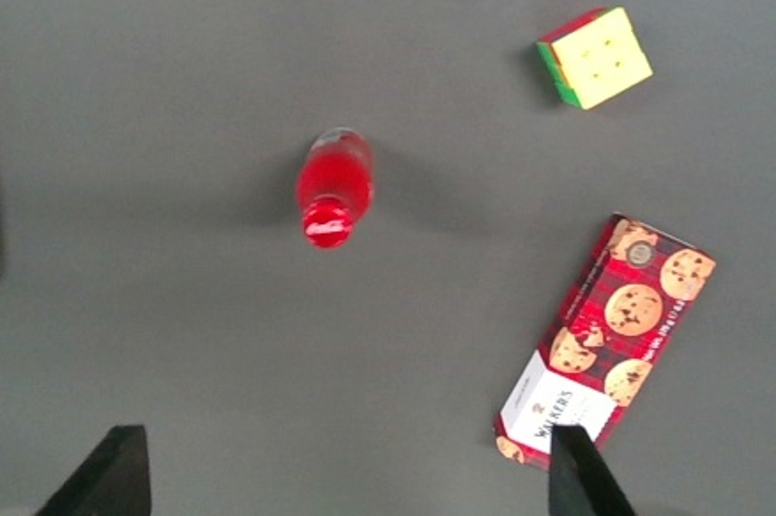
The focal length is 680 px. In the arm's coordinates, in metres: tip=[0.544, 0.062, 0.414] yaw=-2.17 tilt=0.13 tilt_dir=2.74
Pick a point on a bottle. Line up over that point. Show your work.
Bottle: pixel (334, 181)
Spot straight below the gripper: (359, 148)
Gap right in the image ≈ -0.016 m
Gap up in the image ≈ -0.007 m
Image right, in the arm's axes = (cos(yaw), sin(yaw)) = (cos(-2.17), sin(-2.17)) = (-0.564, -0.826)
Image up, in the arm's axes = (-sin(yaw), cos(yaw)) = (0.826, -0.564)
Move = gap right · image right + gap up · image up = -0.016 · (-0.564, -0.826) + (-0.007) · (0.826, -0.564) = (0.003, 0.017) m
New position = tip + move = (0.544, 0.062) + (0.003, 0.017) = (0.547, 0.079) m
Distance to move = √(0.003² + 0.017²) = 0.017 m
Lined up already (within 0.02 m)? 0.017 < 0.02, so yes
